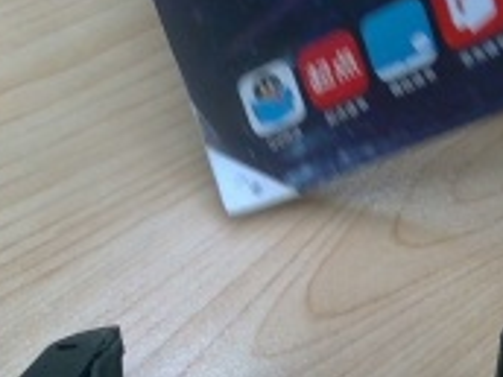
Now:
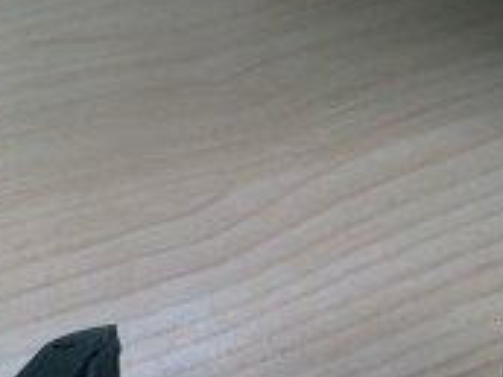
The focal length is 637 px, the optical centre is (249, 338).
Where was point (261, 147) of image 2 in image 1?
out of view
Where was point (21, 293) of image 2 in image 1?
out of view
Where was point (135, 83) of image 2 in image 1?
out of view
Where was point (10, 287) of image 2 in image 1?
out of view
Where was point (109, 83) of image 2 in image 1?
out of view
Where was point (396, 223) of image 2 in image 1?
out of view
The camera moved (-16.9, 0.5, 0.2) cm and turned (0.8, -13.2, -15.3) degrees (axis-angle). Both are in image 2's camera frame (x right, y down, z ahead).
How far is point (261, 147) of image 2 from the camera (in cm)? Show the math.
Match in image 1: out of view, so can't triangulate
Depth: about 17.3 cm
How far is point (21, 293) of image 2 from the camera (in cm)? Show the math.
Match in image 1: out of view, so can't triangulate
Depth: about 14.7 cm
